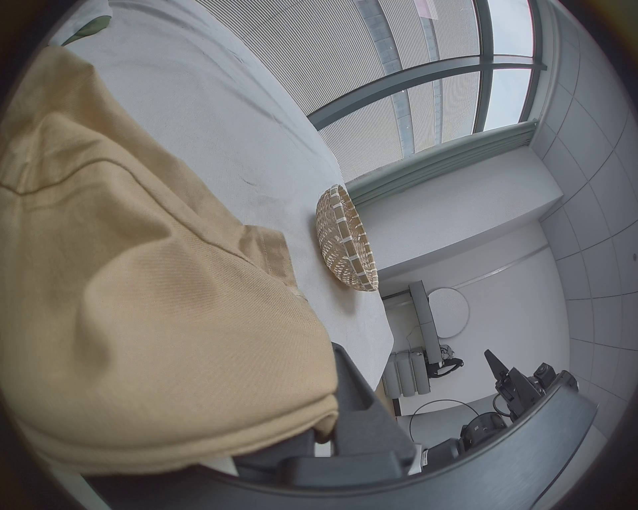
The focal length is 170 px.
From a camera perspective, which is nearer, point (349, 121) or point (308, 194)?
point (308, 194)

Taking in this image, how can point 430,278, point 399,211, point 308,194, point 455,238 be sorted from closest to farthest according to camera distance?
point 308,194 < point 455,238 < point 399,211 < point 430,278

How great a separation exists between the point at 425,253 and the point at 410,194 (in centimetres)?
67.1

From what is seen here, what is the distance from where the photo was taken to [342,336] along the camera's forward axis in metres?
0.32

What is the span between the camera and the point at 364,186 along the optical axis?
1.59m

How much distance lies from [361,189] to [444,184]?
966mm

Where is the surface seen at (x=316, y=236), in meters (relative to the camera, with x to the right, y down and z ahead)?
(-0.004, -0.039, 0.369)

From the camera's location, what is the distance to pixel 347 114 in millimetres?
1000

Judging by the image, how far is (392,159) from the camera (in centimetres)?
146.7

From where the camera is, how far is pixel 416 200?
1.67 metres

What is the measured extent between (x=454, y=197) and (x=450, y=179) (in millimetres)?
235

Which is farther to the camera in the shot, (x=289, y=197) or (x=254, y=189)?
(x=289, y=197)

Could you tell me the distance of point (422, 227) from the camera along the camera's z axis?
5.245ft

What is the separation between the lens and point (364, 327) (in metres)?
0.45

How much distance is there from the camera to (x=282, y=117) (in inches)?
18.46

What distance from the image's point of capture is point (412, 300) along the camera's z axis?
6.630 ft

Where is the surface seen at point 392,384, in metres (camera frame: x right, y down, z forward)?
(0.905, 1.583, 1.683)

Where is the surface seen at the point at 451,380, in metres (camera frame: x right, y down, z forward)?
(1.676, 1.590, 1.512)

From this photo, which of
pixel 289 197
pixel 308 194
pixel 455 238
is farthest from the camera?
pixel 455 238

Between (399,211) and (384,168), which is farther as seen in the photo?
(399,211)

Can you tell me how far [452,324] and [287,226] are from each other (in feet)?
8.41

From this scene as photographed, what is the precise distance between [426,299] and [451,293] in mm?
519

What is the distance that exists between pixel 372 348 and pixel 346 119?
1.41 meters
